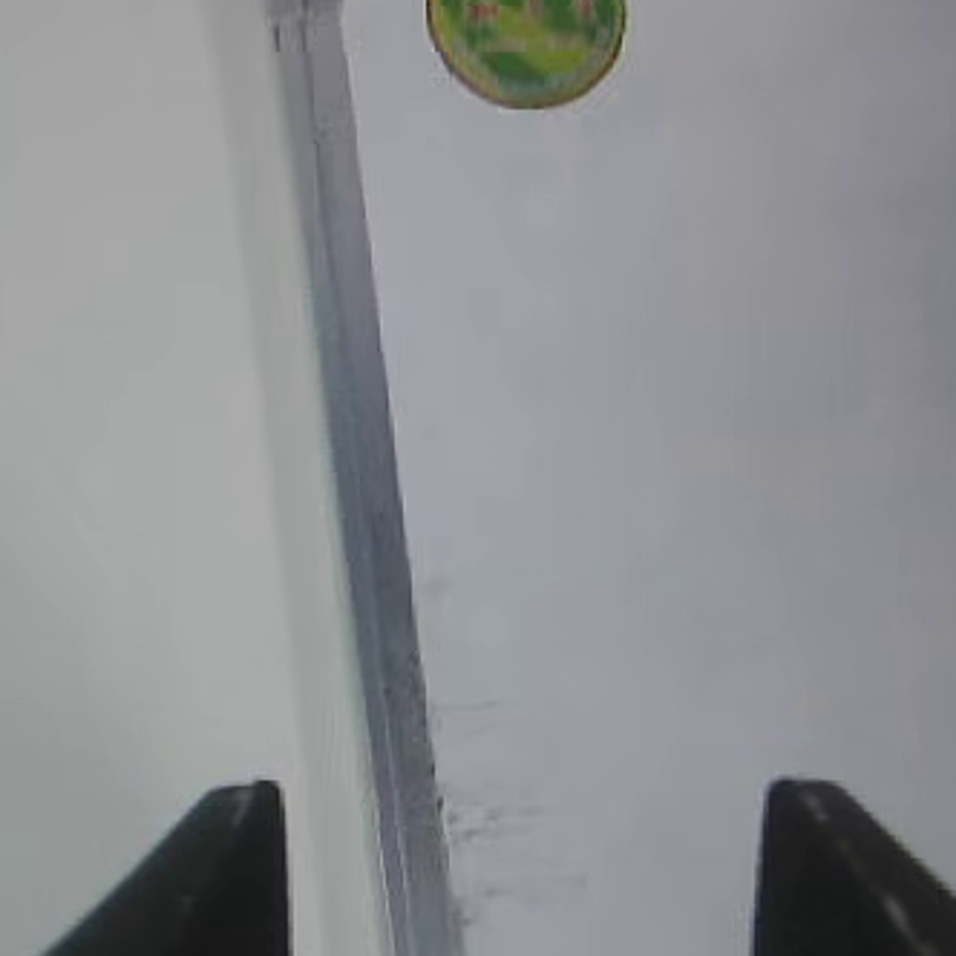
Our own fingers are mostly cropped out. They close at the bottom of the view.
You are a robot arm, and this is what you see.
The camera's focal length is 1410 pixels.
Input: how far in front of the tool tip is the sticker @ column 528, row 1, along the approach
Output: Still 309 mm.
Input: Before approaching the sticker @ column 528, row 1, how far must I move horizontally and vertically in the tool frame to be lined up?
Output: Move 3 mm right and 67 mm up.
